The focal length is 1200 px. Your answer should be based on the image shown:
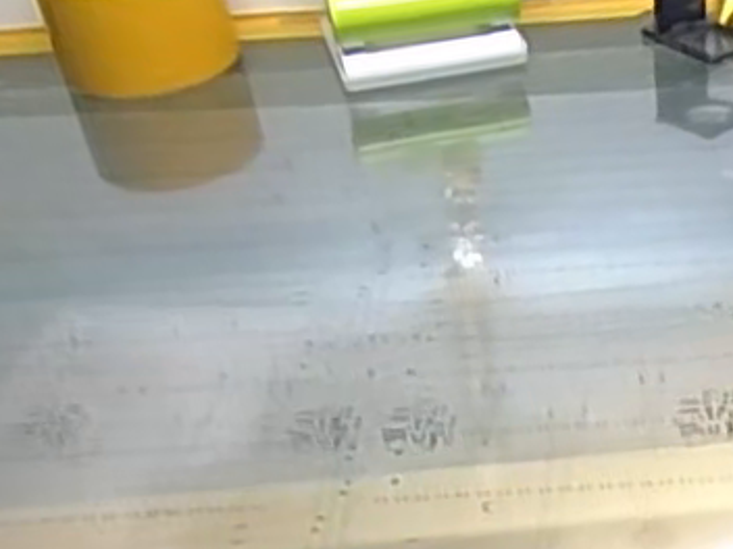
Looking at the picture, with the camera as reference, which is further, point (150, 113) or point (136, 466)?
point (150, 113)

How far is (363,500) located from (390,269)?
0.456 ft

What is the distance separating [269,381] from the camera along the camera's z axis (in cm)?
45.1

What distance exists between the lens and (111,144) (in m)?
0.724

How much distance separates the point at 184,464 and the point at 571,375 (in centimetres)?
13.2

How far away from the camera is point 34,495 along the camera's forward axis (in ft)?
1.368

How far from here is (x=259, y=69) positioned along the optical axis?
75.1cm

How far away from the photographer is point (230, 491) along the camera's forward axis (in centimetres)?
40.7

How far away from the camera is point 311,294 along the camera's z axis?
505 mm

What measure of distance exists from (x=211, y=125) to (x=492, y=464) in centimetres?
39.1

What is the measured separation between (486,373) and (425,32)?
304mm

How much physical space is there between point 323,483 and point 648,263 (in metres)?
0.171

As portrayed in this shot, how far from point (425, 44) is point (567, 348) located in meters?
0.302

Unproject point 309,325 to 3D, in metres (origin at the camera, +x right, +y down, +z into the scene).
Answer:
(-0.020, 0.021, 0.485)

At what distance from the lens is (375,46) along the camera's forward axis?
2.194ft

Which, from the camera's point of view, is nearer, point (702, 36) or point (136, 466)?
point (136, 466)

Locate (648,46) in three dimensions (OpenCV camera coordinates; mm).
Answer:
(160, -130, 684)

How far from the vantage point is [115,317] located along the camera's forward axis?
0.501 m

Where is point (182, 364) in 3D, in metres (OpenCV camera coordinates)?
(-0.064, 0.035, 0.469)

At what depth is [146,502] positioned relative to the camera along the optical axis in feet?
1.340
